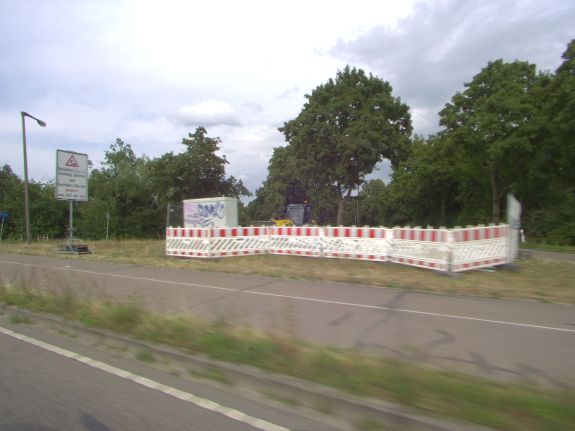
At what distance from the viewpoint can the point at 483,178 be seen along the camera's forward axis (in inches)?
1502

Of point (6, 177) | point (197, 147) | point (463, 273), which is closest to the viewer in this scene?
point (463, 273)

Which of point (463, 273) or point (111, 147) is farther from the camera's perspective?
point (111, 147)

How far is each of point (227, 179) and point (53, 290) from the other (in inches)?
1226

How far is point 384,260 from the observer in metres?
10.2

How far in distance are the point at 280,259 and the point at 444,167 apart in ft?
116

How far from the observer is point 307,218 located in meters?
21.9

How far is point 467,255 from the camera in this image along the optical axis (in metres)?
11.0

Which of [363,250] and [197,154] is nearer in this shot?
[363,250]

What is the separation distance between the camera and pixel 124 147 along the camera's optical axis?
52199mm

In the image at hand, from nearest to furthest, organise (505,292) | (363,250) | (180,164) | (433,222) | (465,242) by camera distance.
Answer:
(505,292) → (465,242) → (363,250) → (180,164) → (433,222)

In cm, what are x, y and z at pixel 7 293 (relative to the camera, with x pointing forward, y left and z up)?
(695, 539, -146)

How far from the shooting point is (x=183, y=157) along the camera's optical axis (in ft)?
98.5

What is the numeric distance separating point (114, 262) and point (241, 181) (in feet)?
82.8

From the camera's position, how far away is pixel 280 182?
5305 centimetres

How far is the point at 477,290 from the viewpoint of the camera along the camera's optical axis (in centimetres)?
642

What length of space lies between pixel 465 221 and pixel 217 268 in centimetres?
3188

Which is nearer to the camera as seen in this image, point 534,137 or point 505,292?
point 505,292

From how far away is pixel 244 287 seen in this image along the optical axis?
7467mm

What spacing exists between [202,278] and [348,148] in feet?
59.7

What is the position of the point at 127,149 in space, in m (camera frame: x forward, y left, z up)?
(52.26, 23.25, 9.27)

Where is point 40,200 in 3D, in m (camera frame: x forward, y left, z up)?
(33.72, 23.02, 1.28)

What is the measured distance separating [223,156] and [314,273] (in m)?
28.3
